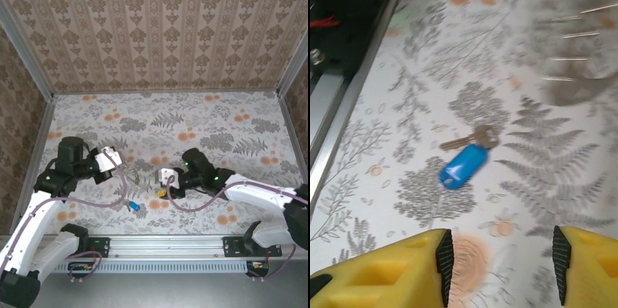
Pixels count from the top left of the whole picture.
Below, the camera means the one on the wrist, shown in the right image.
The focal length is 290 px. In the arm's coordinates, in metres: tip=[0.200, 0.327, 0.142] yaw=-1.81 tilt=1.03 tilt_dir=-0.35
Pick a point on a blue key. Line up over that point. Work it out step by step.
Blue key: at (463, 167)
Where the gripper would land: (472, 282)
Error right in the picture: about -0.011 m
Error up in the picture: about 0.086 m
Picture right, in the arm's axes = (cos(yaw), sin(yaw)) = (cos(-1.81), sin(-1.81)) = (-0.237, -0.972)
Picture up, in the arm's axes = (-sin(yaw), cos(yaw)) = (0.972, -0.237)
Move = error right * picture right + error up * picture up = -0.011 * (-0.237, -0.972) + 0.086 * (0.972, -0.237) = (0.086, -0.010) m
Goal = tip + move = (0.200, 0.327) + (0.086, -0.010) = (0.286, 0.317) m
Distance to move = sqrt(0.086^2 + (-0.010)^2) = 0.087 m
Lined up to begin with (within 0.02 m)? 0.087 >= 0.02, so no
